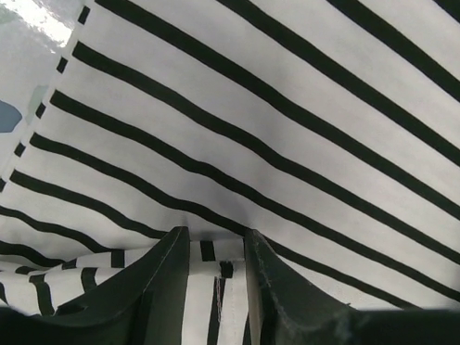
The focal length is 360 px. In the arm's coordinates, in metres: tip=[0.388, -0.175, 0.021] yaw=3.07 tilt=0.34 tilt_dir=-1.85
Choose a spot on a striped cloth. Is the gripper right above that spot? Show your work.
Striped cloth: pixel (324, 100)
Going straight down, the gripper lands at: (215, 222)
Offset right in the picture: about 0.040 m
Offset up in the picture: about 0.054 m
Picture right, in the arm's axes = (cos(yaw), sin(yaw)) = (cos(3.07), sin(3.07)) = (-0.997, 0.072)
Picture up, in the arm's axes = (-sin(yaw), cos(yaw)) = (-0.072, -0.997)
Move = offset right * picture right + offset up * picture up = 0.040 * (-0.997, 0.072) + 0.054 * (-0.072, -0.997) = (-0.044, -0.051) m
New position = tip + move = (0.388, -0.175) + (-0.044, -0.051) = (0.344, -0.226) m
Length of the move = sqrt((-0.044)^2 + (-0.051)^2) = 0.067 m
Lined up (within 0.02 m)? 0.067 >= 0.02, so no
